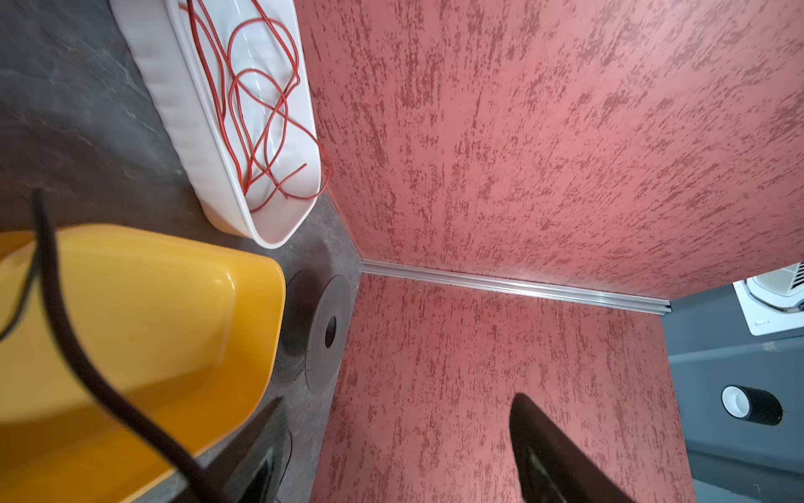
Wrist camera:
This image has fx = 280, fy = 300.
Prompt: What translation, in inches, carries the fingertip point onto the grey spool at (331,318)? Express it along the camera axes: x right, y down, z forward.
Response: -4.8, 2.6, 16.5

